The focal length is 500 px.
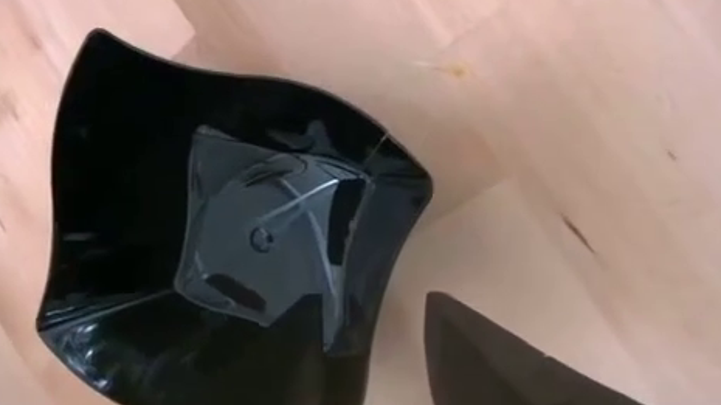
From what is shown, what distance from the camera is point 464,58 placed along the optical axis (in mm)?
122

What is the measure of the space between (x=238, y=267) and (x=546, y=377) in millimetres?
87

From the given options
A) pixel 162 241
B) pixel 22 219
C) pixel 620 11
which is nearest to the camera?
pixel 620 11

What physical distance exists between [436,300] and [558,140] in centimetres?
4.8

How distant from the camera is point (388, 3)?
0.125 metres

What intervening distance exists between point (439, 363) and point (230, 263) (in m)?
0.065

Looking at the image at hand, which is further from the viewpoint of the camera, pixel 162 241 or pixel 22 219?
pixel 22 219

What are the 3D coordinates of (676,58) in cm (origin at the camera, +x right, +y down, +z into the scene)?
(6.6, -3.0, 11.0)

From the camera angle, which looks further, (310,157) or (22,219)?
(22,219)

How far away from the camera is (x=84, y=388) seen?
17.9 centimetres

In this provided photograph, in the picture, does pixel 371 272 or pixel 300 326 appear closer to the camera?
pixel 300 326

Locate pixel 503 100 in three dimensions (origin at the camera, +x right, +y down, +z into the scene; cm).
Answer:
(3.3, -2.4, 12.1)

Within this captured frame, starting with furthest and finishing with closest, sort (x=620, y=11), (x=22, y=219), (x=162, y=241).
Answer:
(x=22, y=219) > (x=162, y=241) > (x=620, y=11)

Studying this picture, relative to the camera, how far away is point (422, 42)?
4.88 inches

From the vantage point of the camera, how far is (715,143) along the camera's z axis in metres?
0.110

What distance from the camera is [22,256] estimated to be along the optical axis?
17.7 centimetres

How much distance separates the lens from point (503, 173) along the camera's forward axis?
0.123 meters

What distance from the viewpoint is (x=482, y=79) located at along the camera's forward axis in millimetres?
121

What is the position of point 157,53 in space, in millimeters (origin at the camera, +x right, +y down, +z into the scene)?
(-60, -44, 146)

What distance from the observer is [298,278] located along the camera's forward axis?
0.129 m

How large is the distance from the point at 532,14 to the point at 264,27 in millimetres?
67

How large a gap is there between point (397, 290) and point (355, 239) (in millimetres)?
22

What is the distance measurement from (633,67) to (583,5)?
0.056 feet
